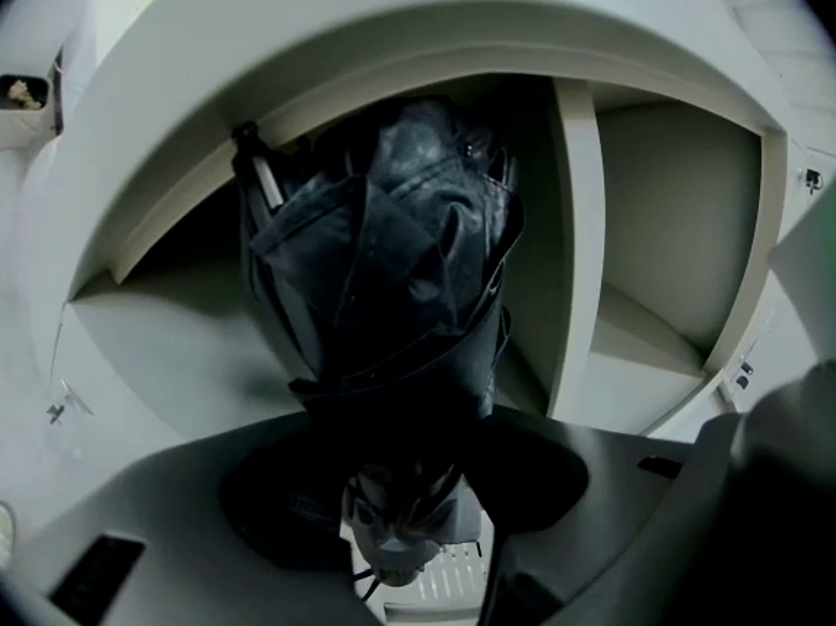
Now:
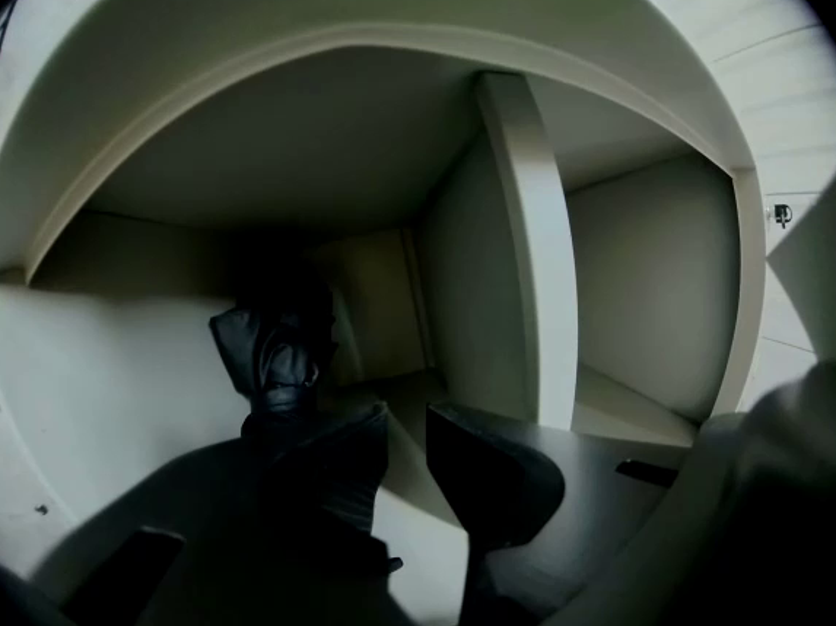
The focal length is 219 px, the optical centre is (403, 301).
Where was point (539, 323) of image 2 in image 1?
[576, 245]
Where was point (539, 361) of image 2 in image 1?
[574, 274]
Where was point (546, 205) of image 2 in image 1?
[587, 152]
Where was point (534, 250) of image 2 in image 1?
[576, 189]
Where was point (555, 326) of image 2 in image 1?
[587, 248]
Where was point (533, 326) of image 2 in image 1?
[571, 247]
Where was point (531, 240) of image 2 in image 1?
[574, 181]
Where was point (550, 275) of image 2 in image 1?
[587, 208]
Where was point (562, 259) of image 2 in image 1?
[597, 196]
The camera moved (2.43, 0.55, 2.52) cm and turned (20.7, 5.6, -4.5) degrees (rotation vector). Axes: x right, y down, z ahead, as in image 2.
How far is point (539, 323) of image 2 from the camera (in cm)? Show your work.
In image 1: (576, 245)
Lens distortion: too large to triangulate
Depth ≈ 7.4 cm
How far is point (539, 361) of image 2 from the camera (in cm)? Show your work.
In image 1: (574, 274)
Lens distortion: too large to triangulate
Depth ≈ 7.7 cm
